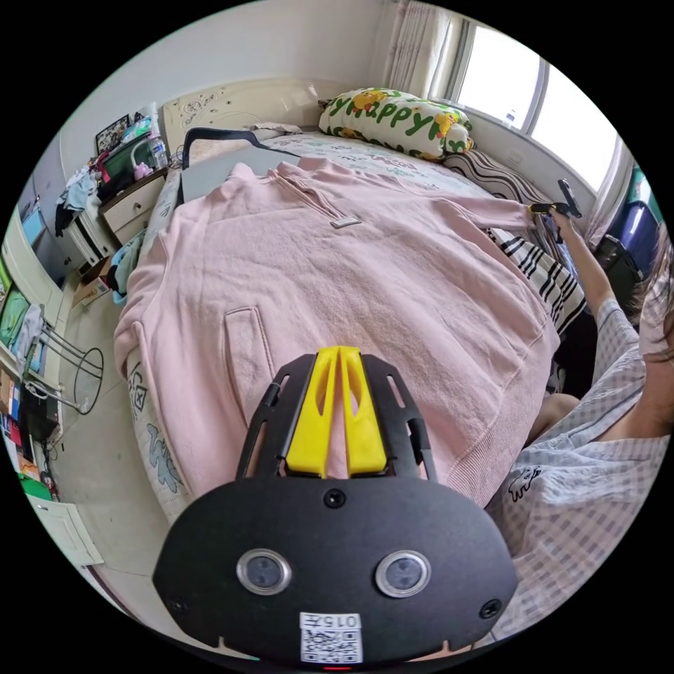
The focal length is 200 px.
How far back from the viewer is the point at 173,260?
9.78 inches

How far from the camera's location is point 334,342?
19.0 centimetres

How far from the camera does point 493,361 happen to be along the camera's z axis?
0.653 feet

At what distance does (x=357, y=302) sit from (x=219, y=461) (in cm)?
20.7

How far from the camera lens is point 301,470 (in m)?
0.060

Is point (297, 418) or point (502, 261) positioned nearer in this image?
point (297, 418)

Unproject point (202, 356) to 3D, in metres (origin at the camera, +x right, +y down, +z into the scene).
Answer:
(-0.142, 0.013, 0.175)

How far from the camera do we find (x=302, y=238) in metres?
0.267

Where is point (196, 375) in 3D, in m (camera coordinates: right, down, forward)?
(-0.144, 0.032, 0.167)

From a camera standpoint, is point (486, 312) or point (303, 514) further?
point (486, 312)

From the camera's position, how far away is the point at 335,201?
12.87 inches

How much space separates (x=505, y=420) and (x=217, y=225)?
1.741ft

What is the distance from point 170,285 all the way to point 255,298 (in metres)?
0.170

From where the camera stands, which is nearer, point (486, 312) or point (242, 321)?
point (242, 321)

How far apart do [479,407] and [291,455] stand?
0.195 metres

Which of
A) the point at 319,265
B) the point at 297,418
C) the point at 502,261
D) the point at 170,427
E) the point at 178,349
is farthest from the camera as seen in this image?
the point at 502,261

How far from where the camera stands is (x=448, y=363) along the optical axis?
187mm

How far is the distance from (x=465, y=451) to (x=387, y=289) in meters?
0.194

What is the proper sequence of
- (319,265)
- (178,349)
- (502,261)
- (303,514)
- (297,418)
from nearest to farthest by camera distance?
(303,514), (297,418), (178,349), (319,265), (502,261)

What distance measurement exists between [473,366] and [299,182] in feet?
1.630

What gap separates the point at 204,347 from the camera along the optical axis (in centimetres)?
17.9

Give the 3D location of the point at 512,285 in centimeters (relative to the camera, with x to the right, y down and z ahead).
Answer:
(31.3, -10.6, 26.7)

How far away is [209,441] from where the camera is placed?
139mm
